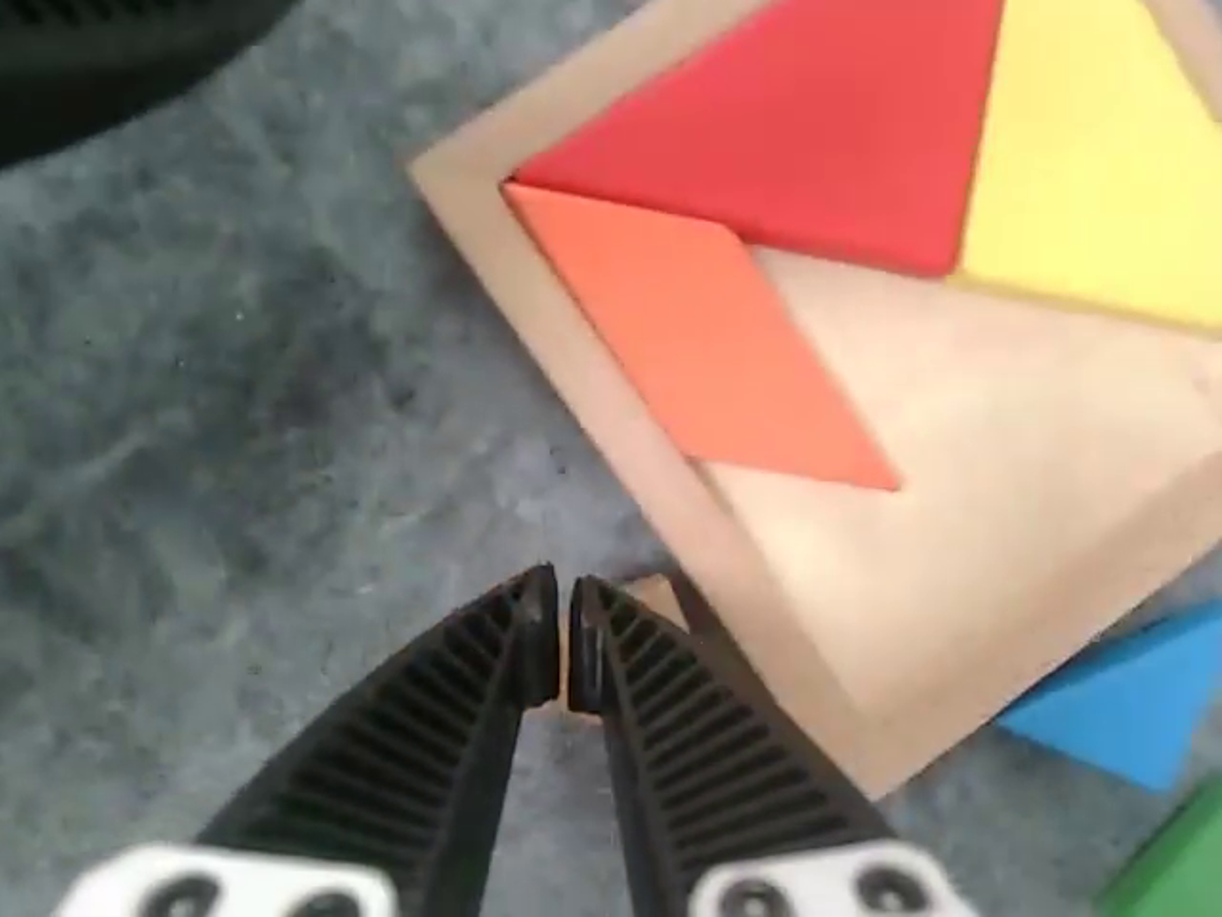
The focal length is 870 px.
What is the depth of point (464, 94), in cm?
13.4
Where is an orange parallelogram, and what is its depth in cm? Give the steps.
Position in the image: (707, 335)
Edge pixels: (633, 383), (774, 288)
Size in pixels = √((774 - 633)² + (383 - 288)²) = 170 px
True size ≈ 2.6 cm
Distance from the camera = focal length × true size / size in pixels = 870 × 2.6 / 170 = 13.3 cm
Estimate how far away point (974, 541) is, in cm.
14.0
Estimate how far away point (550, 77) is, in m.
0.13
